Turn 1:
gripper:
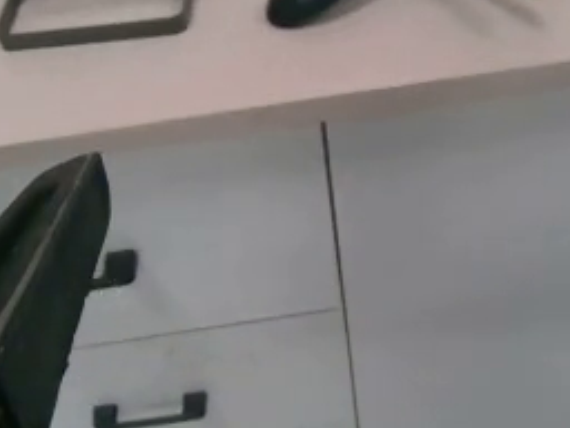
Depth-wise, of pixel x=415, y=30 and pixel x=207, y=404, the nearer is pixel x=415, y=30.
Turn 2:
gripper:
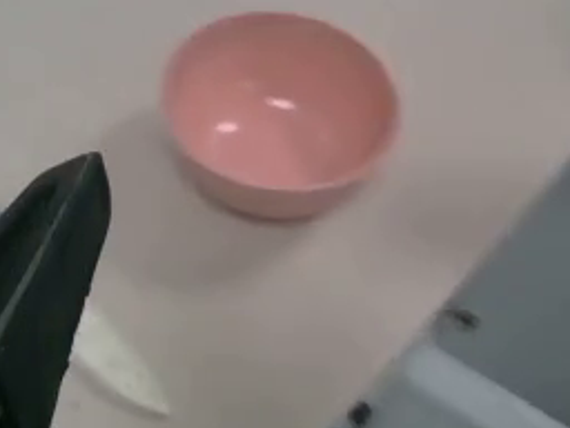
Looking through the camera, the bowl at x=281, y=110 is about 0.511 metres away.
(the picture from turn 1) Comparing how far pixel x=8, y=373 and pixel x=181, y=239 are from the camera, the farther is pixel x=181, y=239.
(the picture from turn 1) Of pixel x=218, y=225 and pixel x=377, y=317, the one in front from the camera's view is pixel x=218, y=225.
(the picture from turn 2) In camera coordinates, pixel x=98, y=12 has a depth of 0.583 metres.
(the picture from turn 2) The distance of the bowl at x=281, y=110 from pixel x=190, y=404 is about 0.214 metres.
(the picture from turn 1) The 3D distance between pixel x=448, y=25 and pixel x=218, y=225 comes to 0.193 metres.
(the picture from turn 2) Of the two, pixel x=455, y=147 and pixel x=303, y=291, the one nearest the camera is pixel x=303, y=291.
